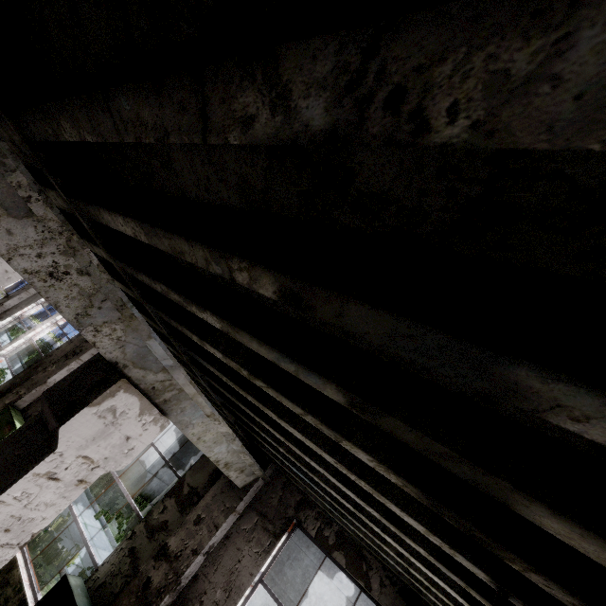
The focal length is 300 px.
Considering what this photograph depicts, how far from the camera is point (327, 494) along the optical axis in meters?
3.24

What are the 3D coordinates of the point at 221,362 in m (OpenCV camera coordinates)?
(-0.76, 0.55, 2.79)

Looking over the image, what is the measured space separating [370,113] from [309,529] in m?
5.26

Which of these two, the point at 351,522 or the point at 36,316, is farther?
the point at 36,316

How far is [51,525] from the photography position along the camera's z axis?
8.20 metres

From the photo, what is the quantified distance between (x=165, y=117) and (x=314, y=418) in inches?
59.3

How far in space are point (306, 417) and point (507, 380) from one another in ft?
4.41

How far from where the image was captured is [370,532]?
2.93 m

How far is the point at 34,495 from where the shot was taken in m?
2.32

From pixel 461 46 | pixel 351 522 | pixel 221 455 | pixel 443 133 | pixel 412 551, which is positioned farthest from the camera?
pixel 221 455

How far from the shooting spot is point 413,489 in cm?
139

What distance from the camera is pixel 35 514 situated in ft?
7.76

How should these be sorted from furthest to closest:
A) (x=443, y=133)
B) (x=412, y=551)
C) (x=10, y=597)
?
(x=10, y=597) → (x=412, y=551) → (x=443, y=133)

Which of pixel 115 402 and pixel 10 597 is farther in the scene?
pixel 10 597

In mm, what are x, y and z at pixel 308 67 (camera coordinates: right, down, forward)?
(8, -378, 487)

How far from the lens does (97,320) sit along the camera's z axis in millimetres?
2332

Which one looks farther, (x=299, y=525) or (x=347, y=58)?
(x=299, y=525)

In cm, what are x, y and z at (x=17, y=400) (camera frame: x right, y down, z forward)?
(-674, 229, 716)

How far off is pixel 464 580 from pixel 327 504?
2.06m

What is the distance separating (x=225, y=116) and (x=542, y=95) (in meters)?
0.58

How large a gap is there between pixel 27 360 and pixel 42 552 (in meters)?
16.5

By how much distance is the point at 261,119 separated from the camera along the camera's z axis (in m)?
0.61

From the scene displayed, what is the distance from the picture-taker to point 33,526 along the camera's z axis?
7.82 feet
